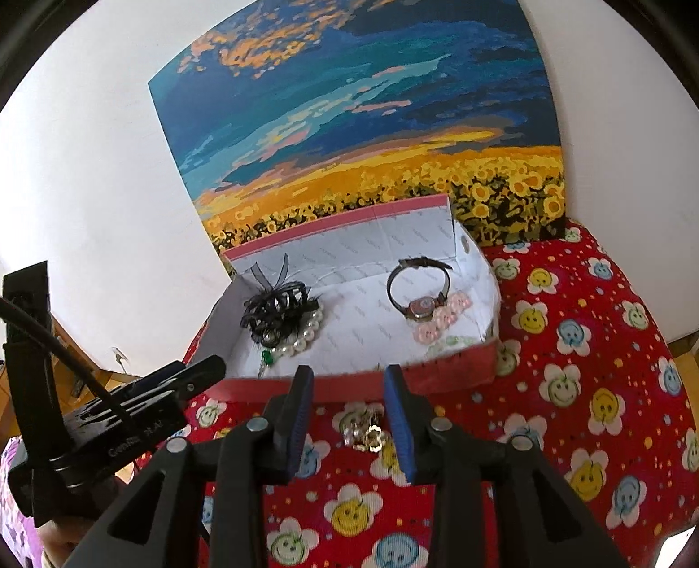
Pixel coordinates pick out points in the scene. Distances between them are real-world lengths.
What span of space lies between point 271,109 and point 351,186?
13.6 centimetres

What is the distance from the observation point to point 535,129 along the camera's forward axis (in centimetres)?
21.5

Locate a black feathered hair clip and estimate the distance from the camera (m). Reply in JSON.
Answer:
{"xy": [274, 306], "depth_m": 0.271}

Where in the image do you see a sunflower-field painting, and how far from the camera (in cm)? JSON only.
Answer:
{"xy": [369, 149], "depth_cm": 27.6}

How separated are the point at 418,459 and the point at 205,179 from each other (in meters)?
0.396

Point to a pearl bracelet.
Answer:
[305,337]

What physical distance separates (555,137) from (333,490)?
1.310 ft

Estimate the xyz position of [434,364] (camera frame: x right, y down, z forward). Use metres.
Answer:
(0.053, 0.050, 0.162)

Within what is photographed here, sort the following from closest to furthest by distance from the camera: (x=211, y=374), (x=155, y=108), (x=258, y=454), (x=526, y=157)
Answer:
(x=258, y=454)
(x=211, y=374)
(x=526, y=157)
(x=155, y=108)

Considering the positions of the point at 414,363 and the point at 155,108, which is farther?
the point at 155,108

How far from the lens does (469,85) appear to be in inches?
8.28

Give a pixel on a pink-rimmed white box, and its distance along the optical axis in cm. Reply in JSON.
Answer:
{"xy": [435, 373], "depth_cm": 16.8}

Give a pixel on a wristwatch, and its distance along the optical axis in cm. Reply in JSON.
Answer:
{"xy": [417, 297], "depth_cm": 27.3}

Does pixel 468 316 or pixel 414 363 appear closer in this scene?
pixel 414 363

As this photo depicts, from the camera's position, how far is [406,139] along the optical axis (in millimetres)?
261

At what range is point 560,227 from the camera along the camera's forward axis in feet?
0.870

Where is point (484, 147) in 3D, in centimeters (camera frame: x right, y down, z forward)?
(14.4, -15.0, 24.5)

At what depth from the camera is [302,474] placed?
168 mm

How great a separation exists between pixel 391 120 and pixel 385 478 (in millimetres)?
322

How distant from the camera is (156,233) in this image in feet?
1.500

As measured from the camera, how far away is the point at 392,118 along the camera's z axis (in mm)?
252

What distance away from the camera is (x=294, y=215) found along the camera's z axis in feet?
1.107

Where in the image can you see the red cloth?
(592, 373)
